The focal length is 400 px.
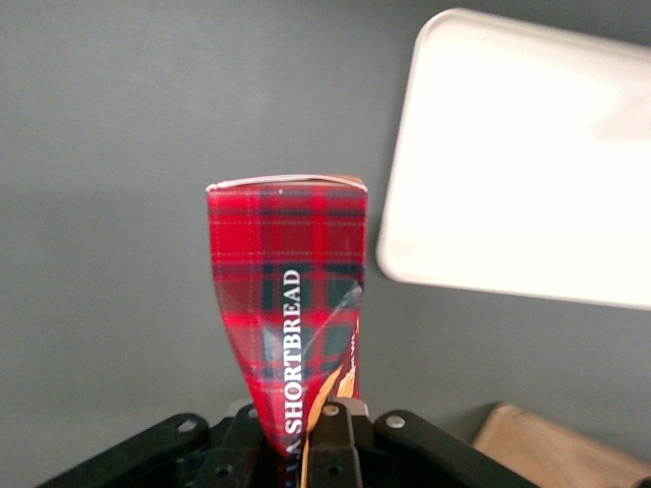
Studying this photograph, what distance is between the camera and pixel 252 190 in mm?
95

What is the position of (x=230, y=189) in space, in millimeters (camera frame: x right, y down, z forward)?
(-24, -14, 96)

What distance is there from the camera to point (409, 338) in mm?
449

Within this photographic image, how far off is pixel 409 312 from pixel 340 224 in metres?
0.362

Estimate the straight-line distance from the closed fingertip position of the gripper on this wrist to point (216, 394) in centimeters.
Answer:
31.7

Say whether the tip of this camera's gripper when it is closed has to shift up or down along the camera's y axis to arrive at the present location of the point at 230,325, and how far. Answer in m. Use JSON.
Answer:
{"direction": "up", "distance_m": 0.033}

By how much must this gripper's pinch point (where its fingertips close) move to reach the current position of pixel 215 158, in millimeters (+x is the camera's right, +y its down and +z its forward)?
(-96, -140, 213)

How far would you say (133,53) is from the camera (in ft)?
1.136

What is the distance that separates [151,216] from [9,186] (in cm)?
12.5

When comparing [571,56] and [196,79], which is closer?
[196,79]

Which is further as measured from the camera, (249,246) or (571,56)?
(571,56)

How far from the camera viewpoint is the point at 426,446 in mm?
97

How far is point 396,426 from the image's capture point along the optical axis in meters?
0.105

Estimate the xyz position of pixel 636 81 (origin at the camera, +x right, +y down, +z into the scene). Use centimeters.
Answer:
(31.5, -17.1, 40.2)

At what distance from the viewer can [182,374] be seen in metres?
0.427

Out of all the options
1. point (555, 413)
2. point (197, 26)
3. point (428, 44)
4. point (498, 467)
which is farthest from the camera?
point (555, 413)

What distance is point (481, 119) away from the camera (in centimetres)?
39.5

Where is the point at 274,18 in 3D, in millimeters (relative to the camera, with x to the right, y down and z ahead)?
(-49, -207, 353)

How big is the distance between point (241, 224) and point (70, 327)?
0.398 m

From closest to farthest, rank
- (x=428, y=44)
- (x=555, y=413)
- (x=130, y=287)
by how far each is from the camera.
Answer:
1. (x=428, y=44)
2. (x=130, y=287)
3. (x=555, y=413)

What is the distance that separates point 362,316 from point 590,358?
0.975 ft

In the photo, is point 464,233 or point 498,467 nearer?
point 498,467

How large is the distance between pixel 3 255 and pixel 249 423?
394 millimetres

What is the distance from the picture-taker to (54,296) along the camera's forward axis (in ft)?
1.282

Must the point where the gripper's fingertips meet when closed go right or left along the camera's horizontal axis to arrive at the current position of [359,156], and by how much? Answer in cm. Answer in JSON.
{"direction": "right", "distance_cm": 4.3}

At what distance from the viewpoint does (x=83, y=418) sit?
0.427 meters

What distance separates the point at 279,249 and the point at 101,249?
0.357m
